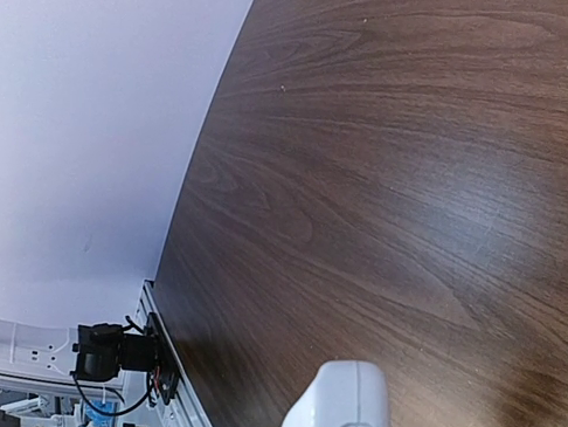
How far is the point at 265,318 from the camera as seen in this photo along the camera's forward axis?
1.251ft

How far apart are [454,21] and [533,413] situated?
0.275 meters

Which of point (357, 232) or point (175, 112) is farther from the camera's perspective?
point (175, 112)

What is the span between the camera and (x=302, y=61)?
452mm

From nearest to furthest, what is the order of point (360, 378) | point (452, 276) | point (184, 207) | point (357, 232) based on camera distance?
point (360, 378)
point (452, 276)
point (357, 232)
point (184, 207)

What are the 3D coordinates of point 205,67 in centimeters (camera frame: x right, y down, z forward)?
(-15.9, -28.9, 74.4)

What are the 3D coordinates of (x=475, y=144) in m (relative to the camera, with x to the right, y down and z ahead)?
(0.120, -0.045, 0.229)

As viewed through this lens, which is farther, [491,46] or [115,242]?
[115,242]

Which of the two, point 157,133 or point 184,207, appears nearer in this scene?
point 184,207

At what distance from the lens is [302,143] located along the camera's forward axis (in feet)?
1.327

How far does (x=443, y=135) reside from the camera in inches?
9.94

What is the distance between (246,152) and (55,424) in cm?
134.5

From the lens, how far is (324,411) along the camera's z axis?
0.065 meters

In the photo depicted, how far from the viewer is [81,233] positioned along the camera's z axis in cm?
70.5

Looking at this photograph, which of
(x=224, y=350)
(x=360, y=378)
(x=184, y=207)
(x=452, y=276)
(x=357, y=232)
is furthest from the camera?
(x=184, y=207)

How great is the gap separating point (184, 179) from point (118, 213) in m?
0.150

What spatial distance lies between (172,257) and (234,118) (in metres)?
0.265

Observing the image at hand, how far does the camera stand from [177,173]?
76.8cm

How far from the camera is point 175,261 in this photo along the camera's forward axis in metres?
0.658

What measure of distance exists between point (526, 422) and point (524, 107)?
181 mm

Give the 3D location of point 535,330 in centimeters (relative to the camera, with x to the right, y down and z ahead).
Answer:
(12.9, 5.9, 16.8)

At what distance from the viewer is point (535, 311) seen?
0.563 ft

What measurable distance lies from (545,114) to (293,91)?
0.305m
